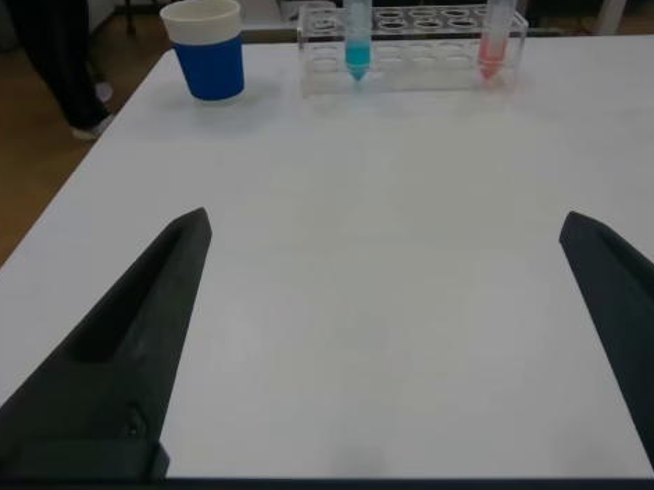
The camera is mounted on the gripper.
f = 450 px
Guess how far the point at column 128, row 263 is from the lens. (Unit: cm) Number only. 32.5
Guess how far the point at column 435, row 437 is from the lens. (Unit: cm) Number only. 22.1
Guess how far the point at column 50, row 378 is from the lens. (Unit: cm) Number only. 9.1
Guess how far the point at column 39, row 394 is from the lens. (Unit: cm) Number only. 8.9
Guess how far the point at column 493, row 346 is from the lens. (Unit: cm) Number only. 25.7
